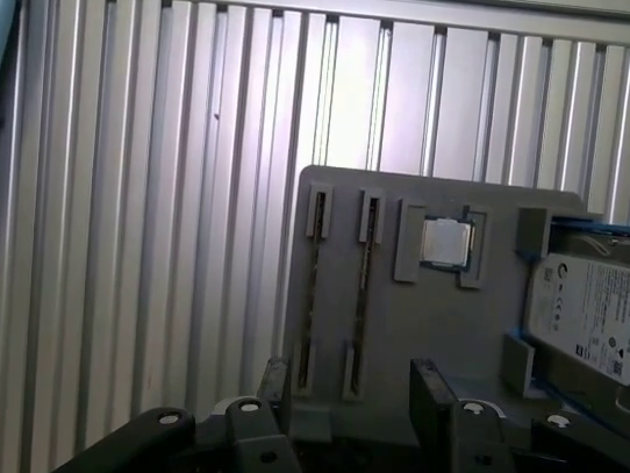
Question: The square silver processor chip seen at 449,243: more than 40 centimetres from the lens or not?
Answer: No

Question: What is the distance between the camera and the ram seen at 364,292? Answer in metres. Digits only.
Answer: 0.328

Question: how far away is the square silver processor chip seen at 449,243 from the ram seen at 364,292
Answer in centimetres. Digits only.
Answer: 6.9

